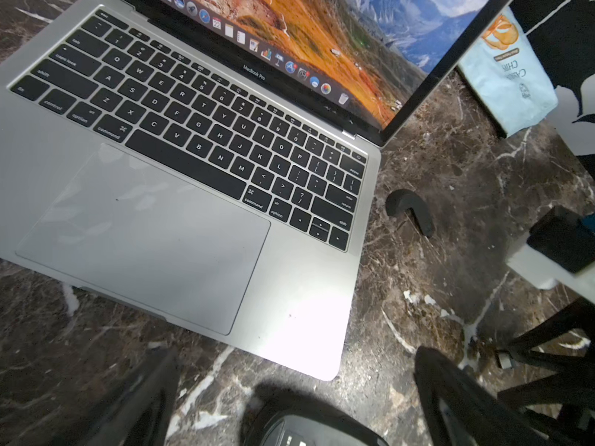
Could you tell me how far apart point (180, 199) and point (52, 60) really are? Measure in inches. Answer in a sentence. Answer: I'd say 5.6in.
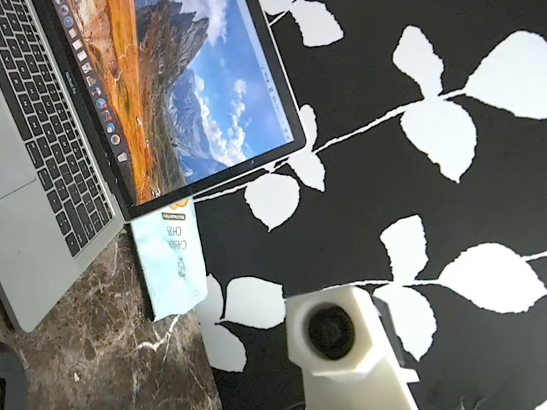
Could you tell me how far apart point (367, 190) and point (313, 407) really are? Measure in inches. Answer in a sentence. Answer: I'd say 20.8in.
